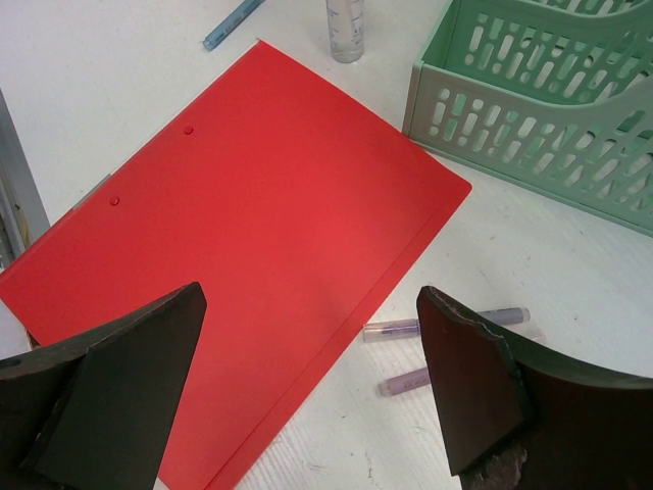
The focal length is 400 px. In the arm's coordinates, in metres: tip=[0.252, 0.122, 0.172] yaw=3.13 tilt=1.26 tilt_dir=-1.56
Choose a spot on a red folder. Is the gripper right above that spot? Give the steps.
Red folder: at (256, 235)
Spot straight below the gripper: (330, 350)
Error right in the image ≈ -0.058 m
Error up in the image ≈ 0.089 m
Image right, in the arm's axes = (cos(yaw), sin(yaw)) = (cos(3.13), sin(3.13)) = (-1.000, 0.012)
Image up, in the arm's axes = (-sin(yaw), cos(yaw)) = (-0.012, -1.000)
Move = error right × image right + error up × image up = -0.058 × (-1.000, 0.012) + 0.089 × (-0.012, -1.000) = (0.057, -0.090) m
Target = tip + move = (0.252, 0.122) + (0.057, -0.090) = (0.309, 0.032) m
Length of the move = √(0.057² + (-0.090)²) = 0.107 m
Lined up (within 0.02 m)? 0.107 ≥ 0.02, so no
